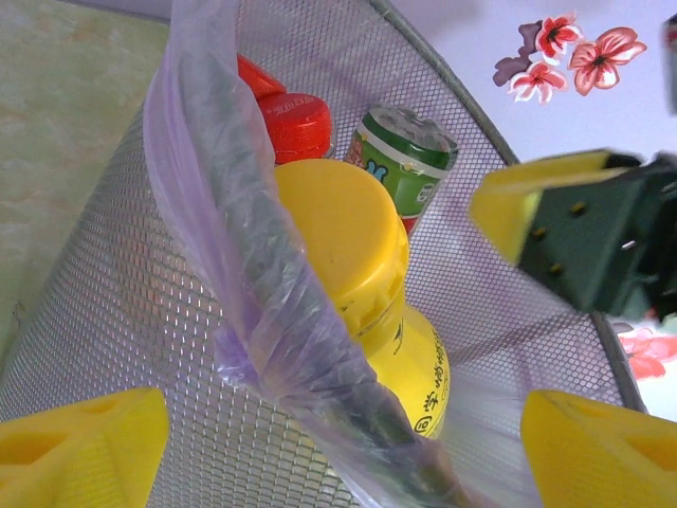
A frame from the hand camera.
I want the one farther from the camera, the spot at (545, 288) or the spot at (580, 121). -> the spot at (580, 121)
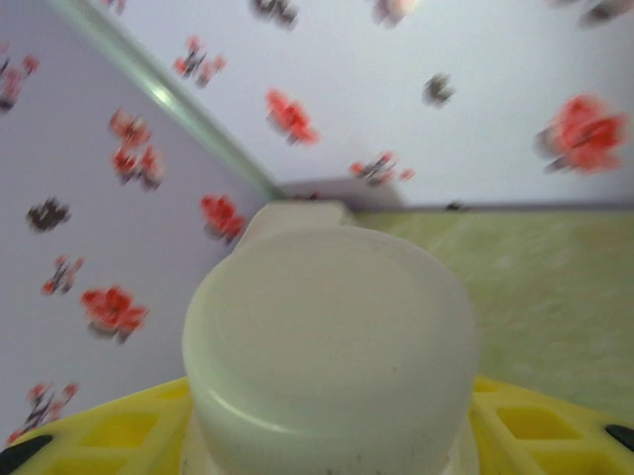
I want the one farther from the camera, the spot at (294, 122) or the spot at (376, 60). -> the spot at (294, 122)
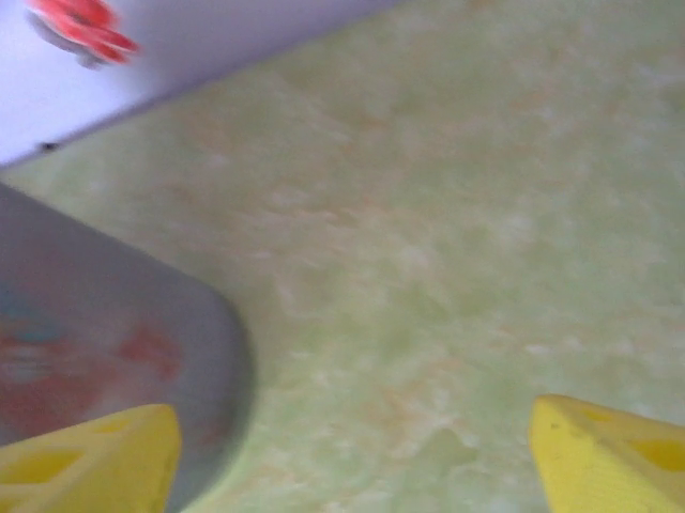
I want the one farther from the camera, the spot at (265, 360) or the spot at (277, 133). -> the spot at (277, 133)
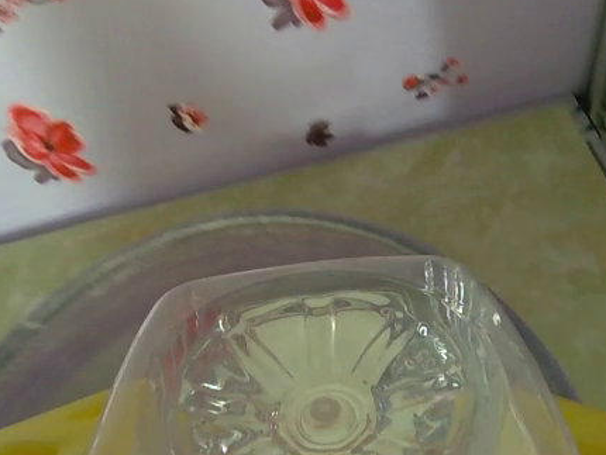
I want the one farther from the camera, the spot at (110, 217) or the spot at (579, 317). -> the spot at (110, 217)
